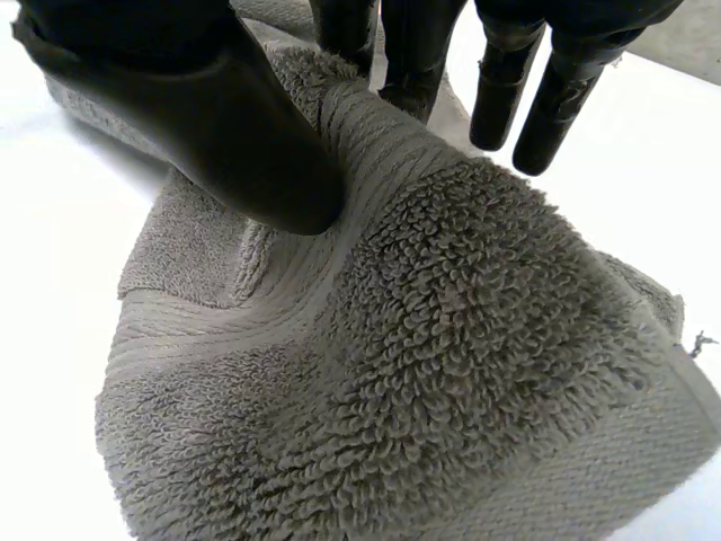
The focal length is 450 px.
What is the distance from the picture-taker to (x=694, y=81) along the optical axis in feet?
1.789

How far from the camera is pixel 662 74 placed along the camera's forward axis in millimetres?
546

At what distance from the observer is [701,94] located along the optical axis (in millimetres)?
518

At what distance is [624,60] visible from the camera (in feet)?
1.846
